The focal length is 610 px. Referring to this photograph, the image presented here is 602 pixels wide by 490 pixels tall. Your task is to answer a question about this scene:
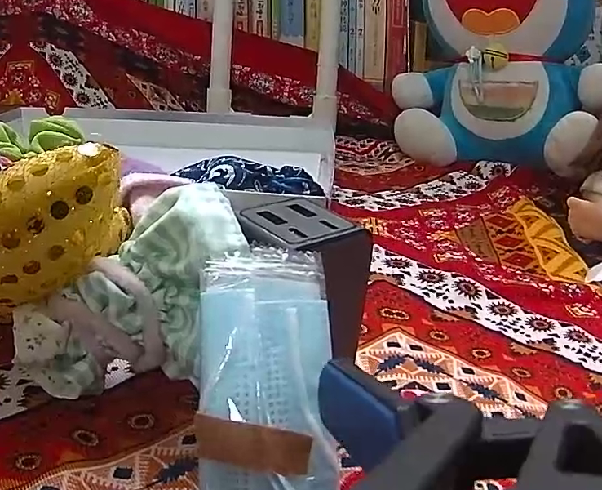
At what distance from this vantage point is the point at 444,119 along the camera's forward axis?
558 mm

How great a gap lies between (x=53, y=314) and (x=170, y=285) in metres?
0.042

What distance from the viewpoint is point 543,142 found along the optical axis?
19.63 inches

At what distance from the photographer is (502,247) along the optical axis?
1.253 feet

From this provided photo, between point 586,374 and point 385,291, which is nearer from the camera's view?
point 586,374

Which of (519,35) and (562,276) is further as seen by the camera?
(519,35)

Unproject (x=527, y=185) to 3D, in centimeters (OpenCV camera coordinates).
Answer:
(19.8, -4.8, 50.0)

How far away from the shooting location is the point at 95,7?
57.3 centimetres

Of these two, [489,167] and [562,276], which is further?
[489,167]

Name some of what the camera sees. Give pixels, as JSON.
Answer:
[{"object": "bagged blue mask", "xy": [261, 349]}]

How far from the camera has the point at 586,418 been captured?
85 mm

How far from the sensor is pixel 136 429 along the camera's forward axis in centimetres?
20.1

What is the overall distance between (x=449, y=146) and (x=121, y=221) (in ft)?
1.196

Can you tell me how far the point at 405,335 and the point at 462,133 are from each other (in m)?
0.318

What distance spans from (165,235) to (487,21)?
418 millimetres

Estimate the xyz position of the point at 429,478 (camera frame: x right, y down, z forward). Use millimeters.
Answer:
(18, 30, 74)

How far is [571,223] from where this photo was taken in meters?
0.393

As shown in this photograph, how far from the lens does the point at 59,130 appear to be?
367 mm
